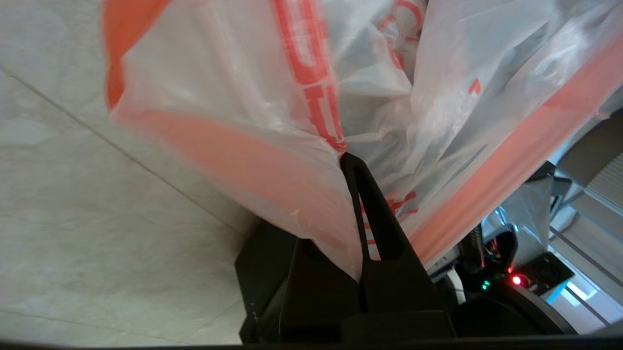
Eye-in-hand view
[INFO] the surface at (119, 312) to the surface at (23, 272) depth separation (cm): 12.9
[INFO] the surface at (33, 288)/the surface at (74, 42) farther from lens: surface at (33, 288)
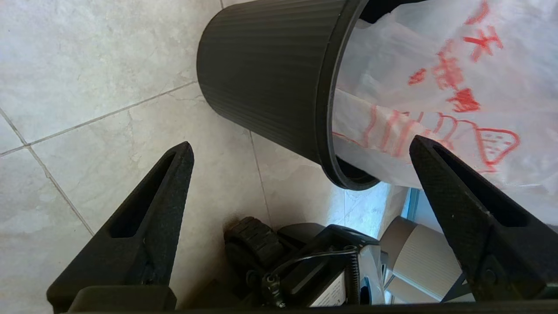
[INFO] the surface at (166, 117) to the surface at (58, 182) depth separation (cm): 6.7
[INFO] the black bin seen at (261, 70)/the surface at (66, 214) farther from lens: surface at (66, 214)
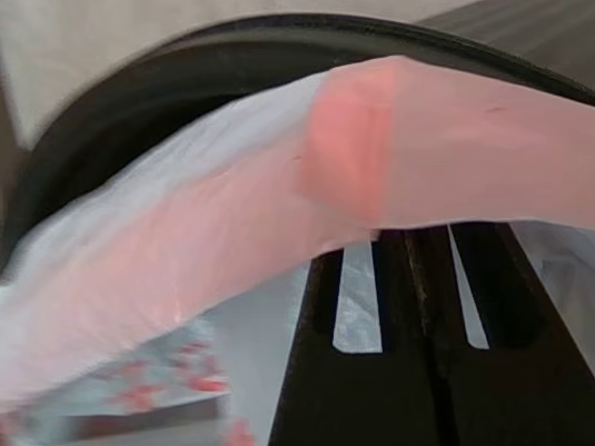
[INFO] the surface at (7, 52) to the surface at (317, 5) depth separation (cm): 19.9
